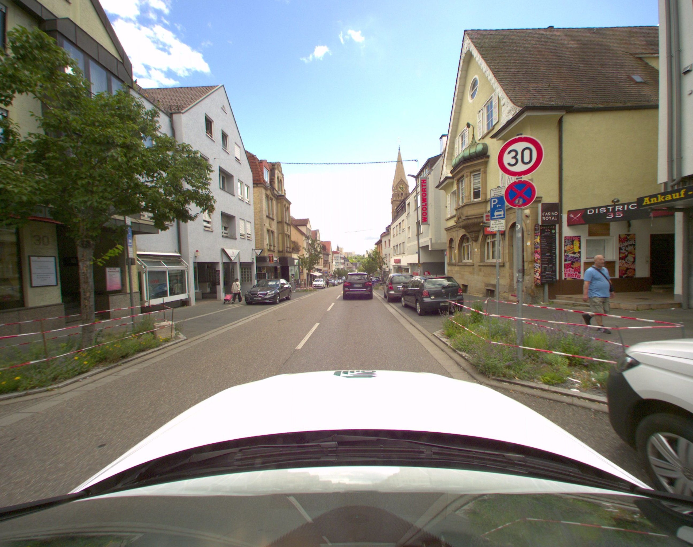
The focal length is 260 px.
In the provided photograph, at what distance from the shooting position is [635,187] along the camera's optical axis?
10004 millimetres

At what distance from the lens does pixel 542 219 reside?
9713 mm

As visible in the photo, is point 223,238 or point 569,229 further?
point 223,238

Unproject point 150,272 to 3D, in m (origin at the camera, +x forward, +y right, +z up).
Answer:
(11.39, -8.83, 0.00)

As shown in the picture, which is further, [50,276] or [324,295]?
[324,295]

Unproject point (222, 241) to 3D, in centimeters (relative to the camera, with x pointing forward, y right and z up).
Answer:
(1758, -870, 207)

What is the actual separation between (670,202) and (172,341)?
13.5 meters

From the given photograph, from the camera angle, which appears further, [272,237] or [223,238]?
[272,237]

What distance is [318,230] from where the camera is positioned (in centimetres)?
6626

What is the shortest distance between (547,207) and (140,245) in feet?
55.2

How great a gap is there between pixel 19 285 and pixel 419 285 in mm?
11936

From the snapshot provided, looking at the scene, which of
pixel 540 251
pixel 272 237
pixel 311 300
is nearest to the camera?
pixel 540 251

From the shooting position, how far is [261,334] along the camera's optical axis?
23.3 feet

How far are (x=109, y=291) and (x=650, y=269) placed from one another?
21.6 metres

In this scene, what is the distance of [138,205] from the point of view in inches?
219

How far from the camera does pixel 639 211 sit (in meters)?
8.56

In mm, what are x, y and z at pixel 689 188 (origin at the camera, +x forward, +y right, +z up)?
(6540, 8531, 2082)

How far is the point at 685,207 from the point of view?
7.59 metres

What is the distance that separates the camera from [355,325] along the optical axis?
7.82 meters

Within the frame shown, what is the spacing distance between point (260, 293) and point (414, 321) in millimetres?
9515

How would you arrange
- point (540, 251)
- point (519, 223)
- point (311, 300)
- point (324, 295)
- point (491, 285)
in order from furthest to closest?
point (324, 295) > point (311, 300) > point (491, 285) > point (519, 223) > point (540, 251)

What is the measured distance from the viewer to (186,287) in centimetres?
1384

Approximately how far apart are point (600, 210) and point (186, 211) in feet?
44.4
